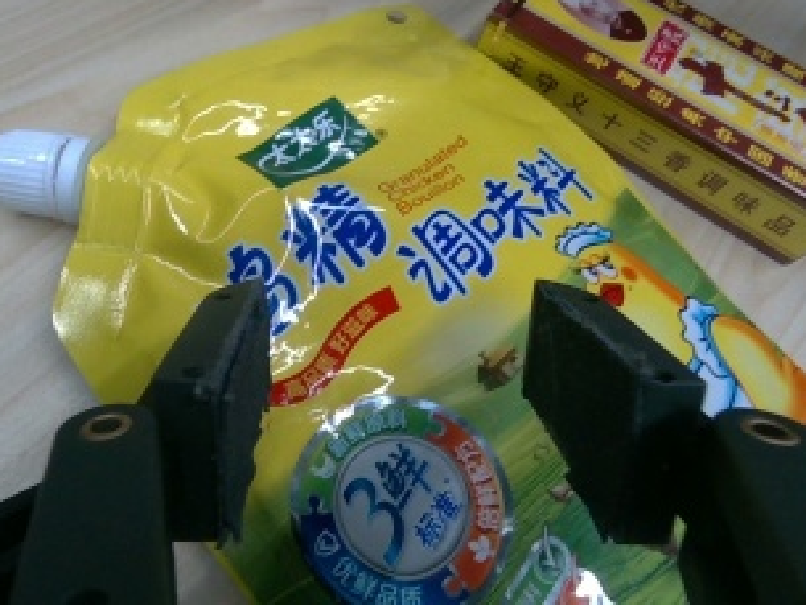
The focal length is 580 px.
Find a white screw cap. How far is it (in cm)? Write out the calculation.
Pixel: (38, 159)
Edges: (28, 213), (47, 133)
Apparent size = √((47 − 28)² + (213 − 133)²) = 82 px
Actual size ≈ 1.9 cm
Depth = focal length × actual size ÷ apparent size = 580 × 1.9 ÷ 82 = 13.4 cm
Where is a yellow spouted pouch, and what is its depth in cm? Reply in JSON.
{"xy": [339, 165], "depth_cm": 14.6}
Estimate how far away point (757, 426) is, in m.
0.065
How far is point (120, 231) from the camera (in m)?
0.134
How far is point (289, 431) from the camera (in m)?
0.117
